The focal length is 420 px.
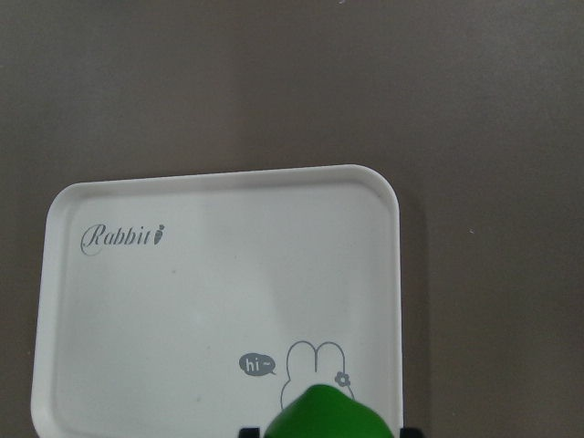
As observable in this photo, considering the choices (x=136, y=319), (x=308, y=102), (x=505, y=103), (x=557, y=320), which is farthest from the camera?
(x=136, y=319)

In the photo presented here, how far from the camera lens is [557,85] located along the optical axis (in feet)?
0.879

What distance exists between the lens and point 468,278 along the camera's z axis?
0.270 m

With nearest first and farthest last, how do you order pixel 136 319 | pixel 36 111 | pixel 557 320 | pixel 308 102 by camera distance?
pixel 557 320, pixel 308 102, pixel 136 319, pixel 36 111

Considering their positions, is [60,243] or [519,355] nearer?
[519,355]

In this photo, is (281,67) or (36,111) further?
(36,111)

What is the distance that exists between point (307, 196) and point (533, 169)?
0.149 meters

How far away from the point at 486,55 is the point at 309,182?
0.147 meters

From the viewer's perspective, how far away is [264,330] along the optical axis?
310 mm

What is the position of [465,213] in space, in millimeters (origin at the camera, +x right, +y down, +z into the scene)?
(113, -2, 276)

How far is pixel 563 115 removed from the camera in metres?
0.265

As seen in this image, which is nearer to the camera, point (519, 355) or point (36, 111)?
point (519, 355)

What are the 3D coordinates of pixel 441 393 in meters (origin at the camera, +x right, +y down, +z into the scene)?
(0.094, 0.111, 0.267)

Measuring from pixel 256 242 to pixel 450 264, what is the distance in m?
0.138

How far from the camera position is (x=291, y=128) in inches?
12.79

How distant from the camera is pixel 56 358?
0.369 m

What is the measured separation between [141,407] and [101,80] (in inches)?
11.47

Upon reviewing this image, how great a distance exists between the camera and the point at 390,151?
11.72 inches

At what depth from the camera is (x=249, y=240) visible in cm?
32.3

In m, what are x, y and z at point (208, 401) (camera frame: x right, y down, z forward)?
(-0.064, 0.138, 0.317)

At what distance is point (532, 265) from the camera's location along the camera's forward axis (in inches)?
10.22

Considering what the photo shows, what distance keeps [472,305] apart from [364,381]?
0.284 ft

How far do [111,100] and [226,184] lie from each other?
15.0cm
